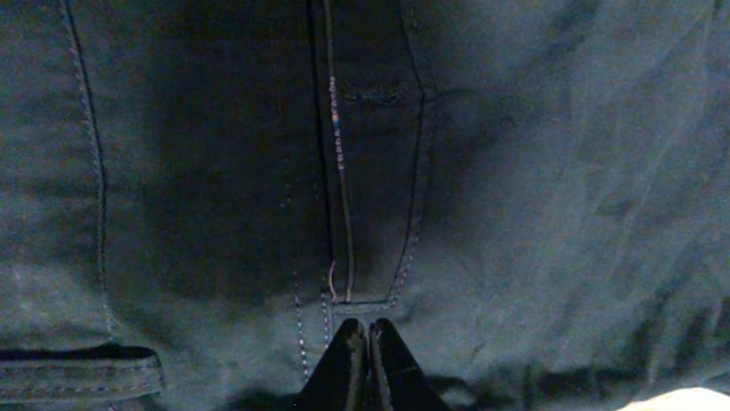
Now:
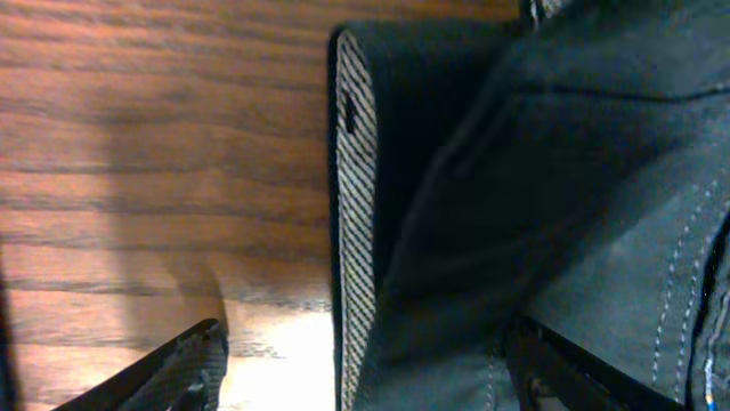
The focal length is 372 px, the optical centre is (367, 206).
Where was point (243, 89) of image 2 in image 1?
out of view
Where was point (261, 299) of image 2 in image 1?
out of view
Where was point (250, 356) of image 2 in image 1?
out of view
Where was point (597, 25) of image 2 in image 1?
out of view
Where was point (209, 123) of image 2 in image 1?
out of view
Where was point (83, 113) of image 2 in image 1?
out of view
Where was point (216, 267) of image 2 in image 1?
out of view
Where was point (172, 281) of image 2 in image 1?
out of view
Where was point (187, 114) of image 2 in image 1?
out of view
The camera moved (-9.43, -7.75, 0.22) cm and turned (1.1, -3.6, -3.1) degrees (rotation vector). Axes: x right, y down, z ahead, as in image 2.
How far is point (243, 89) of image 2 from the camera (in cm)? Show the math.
In image 1: out of view, so can't triangulate
Depth by eye ≈ 8.9 cm
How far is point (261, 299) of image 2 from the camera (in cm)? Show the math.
In image 1: out of view, so can't triangulate
Depth by eye ≈ 9.9 cm
